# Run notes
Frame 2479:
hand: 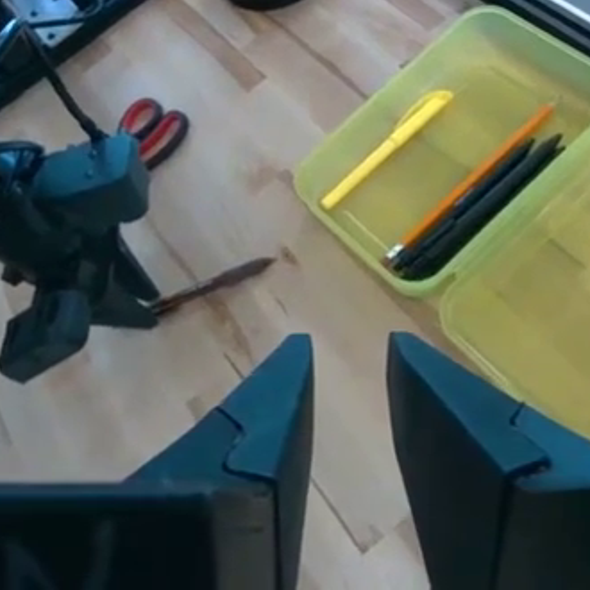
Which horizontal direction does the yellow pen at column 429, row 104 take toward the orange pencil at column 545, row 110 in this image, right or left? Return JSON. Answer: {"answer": "right"}
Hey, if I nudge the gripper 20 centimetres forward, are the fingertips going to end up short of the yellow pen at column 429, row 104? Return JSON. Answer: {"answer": true}
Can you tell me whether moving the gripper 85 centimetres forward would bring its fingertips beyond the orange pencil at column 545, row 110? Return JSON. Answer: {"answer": true}
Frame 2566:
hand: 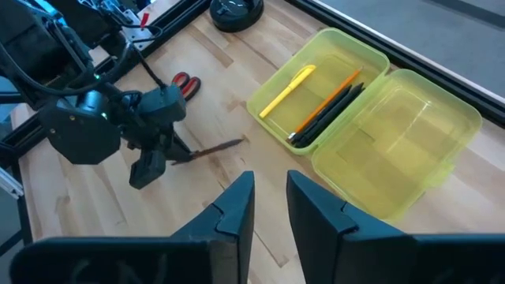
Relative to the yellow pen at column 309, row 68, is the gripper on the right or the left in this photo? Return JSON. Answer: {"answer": "left"}
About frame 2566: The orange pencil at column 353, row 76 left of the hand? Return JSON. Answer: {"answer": false}
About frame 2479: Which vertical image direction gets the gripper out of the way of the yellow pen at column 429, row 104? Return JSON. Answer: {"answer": "down"}
